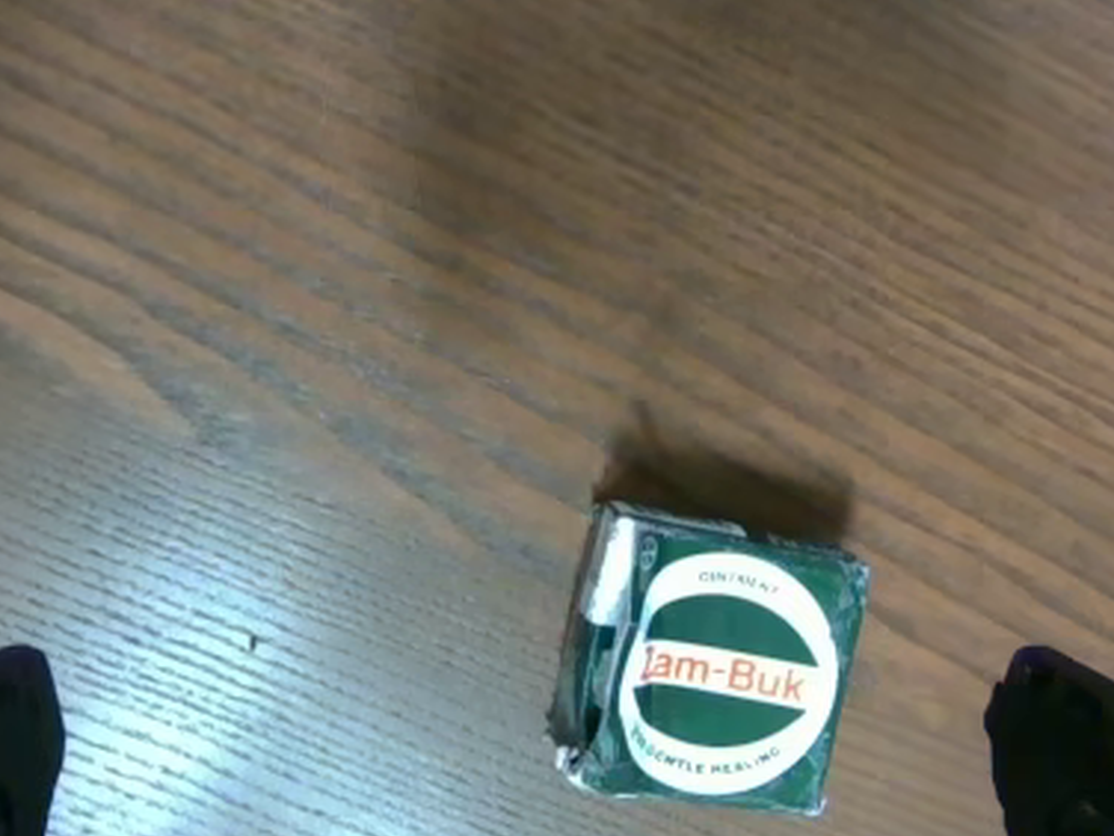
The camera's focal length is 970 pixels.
1. Set the gripper width for the mint-green packet: how wide is it?
(1) 3.4 centimetres
(2) 6.5 centimetres
(2)
2. Range to the mint-green packet?
(1) 37.5 centimetres
(2) 21.7 centimetres
(2)
